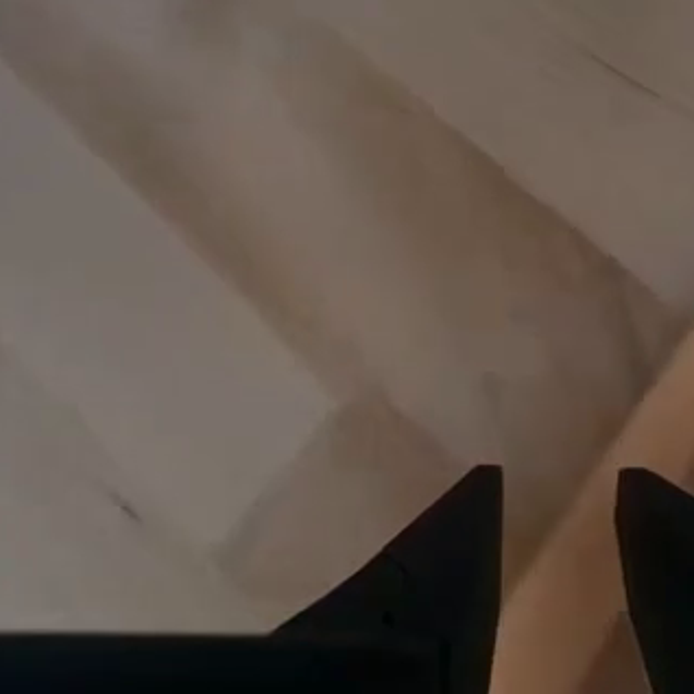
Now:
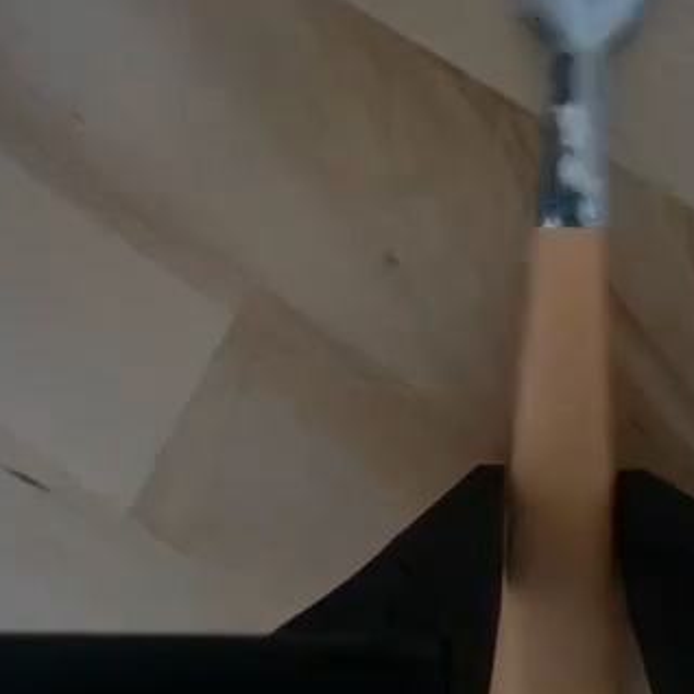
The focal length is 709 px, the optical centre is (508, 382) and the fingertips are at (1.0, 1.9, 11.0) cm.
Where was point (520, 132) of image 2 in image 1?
[623, 298]
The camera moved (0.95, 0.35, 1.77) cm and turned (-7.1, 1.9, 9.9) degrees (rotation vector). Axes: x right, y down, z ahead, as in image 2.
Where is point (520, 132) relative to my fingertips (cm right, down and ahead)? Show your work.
In image 1: (623, 298)
Lens distortion: small
Corrected for the turn = (623, 298) rotated by (7.1, -1.9, -9.9) degrees = (577, 191)
Disparity in y = 191 - 132 = 59 px
Pixels from centre = 191 - 382 = -191 px
Depth = (focal length * move down - pixels from centre * move ahead) / disparity = (709 * 0.35 - (-191) * 1.77) / 59 = (248.15 - (-338.07)) / 59 = 586.22 / 59 = 9.9 cm
Right of the camera = (x - centre x) * depth / focal length = (520 - 508) * 9.9 / 709 = 0.2 cm
Down from the camera = (y - centre y) * depth / focal length = (132 - 382) * 9.9 / 709 = -3.5 cm
Offset = (right, down, depth) - fingertips = (0.2, -3.5, 9.9) - (1.0, 1.9, 11.0) = (-0.8, -5.4, -1.1) cm
Between the fingers? no
